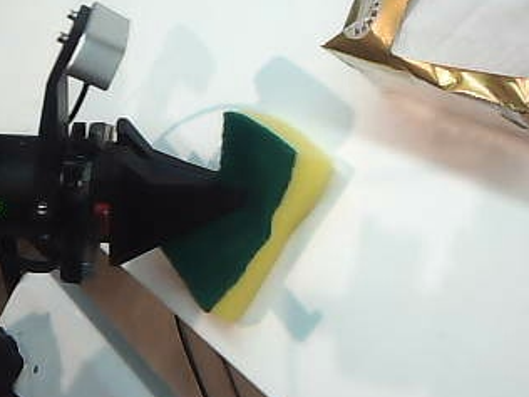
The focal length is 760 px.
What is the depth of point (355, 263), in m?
0.369
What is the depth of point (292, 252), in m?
0.401
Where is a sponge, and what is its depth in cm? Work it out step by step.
Pixel: (223, 262)
Endpoints: (202, 308), (287, 124)
Apparent span = √((287 - 202)² + (308 - 124)²) = 203 px
True span ≈ 11.5 cm
Distance = focal length × true span / apparent span = 760 × 11.5 / 203 = 43.1 cm
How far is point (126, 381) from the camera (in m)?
0.483
